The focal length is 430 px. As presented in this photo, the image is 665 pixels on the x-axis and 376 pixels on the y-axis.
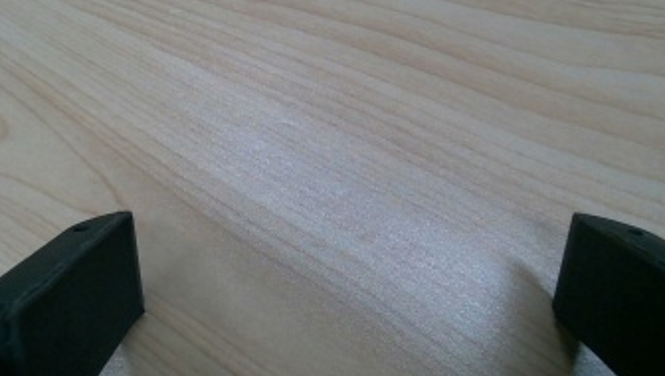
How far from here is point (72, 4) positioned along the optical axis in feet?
0.453

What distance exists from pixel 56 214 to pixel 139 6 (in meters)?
0.075

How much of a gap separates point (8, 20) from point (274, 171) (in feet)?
0.345

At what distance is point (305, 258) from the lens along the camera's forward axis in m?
0.102

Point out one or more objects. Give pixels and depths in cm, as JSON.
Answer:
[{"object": "table", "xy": [333, 107], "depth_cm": 12.3}]

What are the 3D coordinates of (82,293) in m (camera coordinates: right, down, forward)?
(-0.037, 0.016, 0.061)

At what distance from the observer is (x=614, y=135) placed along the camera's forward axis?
0.122 metres

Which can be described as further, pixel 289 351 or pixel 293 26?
pixel 293 26

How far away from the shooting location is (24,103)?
0.390 ft

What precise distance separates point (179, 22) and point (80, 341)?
0.352ft

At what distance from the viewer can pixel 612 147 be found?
12.0cm

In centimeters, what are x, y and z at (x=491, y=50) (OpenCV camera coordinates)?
(4.9, -4.2, 13.5)

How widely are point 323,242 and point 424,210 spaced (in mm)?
27

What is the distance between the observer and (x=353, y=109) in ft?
0.402

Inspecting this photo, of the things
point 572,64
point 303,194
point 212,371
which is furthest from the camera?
point 572,64

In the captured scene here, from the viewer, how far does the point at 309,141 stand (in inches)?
4.61

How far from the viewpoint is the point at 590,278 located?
0.077m

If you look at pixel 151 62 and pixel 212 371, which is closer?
pixel 212 371
